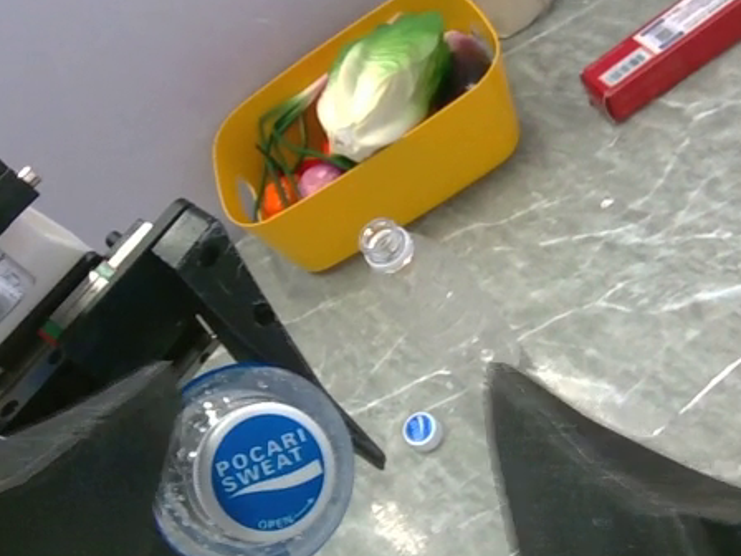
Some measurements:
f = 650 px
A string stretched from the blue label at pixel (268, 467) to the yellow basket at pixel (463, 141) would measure 51.3 centimeters.
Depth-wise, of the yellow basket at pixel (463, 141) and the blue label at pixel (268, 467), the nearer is the blue label.
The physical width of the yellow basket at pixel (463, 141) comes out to 31.1 centimeters.
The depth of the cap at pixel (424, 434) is 54.7 centimeters.
